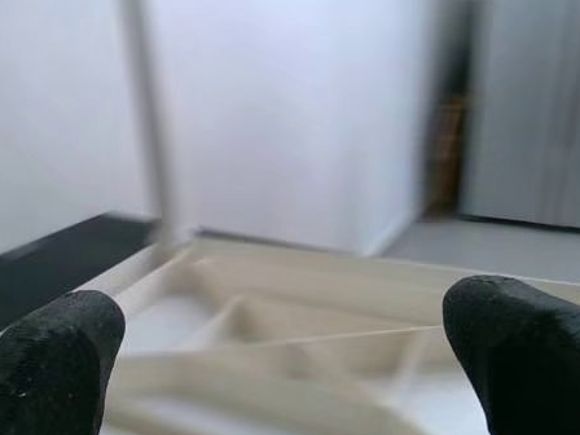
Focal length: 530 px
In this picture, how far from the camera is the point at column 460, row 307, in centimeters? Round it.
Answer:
10cm.
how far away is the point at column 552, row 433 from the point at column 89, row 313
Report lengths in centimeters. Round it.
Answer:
7cm.
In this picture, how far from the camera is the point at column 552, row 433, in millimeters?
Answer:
71mm.
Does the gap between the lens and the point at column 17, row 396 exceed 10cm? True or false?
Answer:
False.
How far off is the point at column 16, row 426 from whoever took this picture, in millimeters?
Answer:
58mm.
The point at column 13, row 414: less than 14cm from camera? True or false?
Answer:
True.
